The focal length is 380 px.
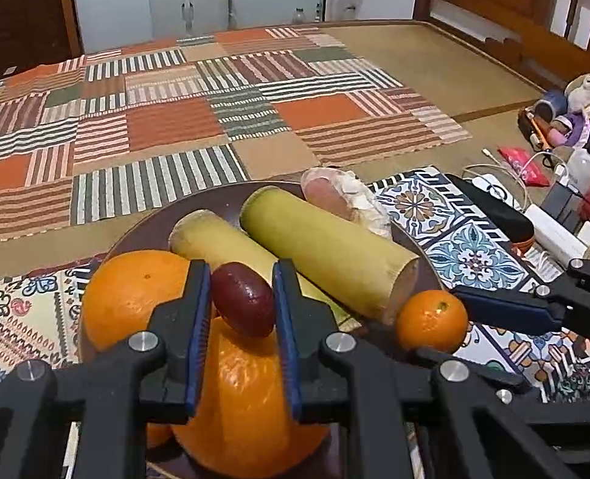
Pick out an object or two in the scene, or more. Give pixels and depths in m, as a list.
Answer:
- small dark red fruit (244, 299): 0.113 m

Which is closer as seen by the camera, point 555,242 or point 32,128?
point 555,242

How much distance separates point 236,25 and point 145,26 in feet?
1.698

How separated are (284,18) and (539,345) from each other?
220.3 cm

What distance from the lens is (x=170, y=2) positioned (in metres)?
1.306

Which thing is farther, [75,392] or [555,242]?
[555,242]

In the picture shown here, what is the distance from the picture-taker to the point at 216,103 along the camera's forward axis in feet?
2.463

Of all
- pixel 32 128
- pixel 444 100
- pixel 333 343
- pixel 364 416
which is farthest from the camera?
pixel 444 100

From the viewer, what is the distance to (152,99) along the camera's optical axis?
0.750 m

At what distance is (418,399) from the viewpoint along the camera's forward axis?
0.238 ft

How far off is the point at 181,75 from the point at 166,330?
0.909 m

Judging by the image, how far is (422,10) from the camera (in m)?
1.372

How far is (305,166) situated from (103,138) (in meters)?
0.399

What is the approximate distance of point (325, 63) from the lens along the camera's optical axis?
3.095 feet

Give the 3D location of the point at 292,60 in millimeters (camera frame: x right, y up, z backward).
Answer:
(1, 486, -941)

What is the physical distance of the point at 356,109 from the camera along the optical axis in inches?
30.19

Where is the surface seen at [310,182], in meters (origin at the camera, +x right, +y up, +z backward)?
(0.010, 0.037, -0.243)

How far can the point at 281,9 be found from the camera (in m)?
1.870
